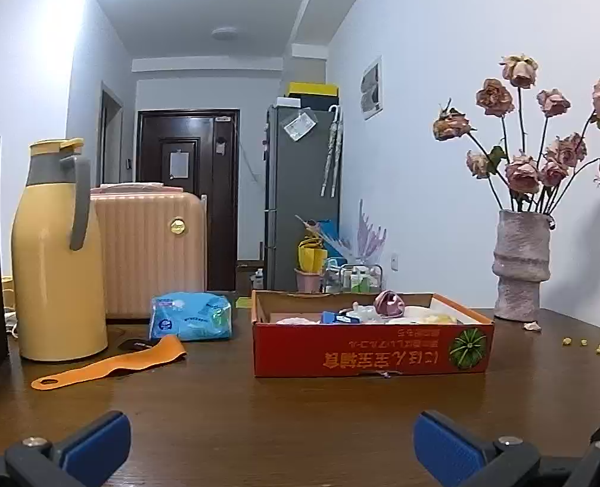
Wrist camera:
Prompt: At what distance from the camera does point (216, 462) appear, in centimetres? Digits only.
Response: 32.7

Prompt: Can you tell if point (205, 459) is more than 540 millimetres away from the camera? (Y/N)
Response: N

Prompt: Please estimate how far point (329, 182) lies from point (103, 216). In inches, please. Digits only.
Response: 108.0

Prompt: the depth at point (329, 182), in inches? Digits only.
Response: 133.1

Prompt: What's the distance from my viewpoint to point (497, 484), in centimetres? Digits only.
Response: 7.1

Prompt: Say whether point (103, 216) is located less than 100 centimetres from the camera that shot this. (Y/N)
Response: Y

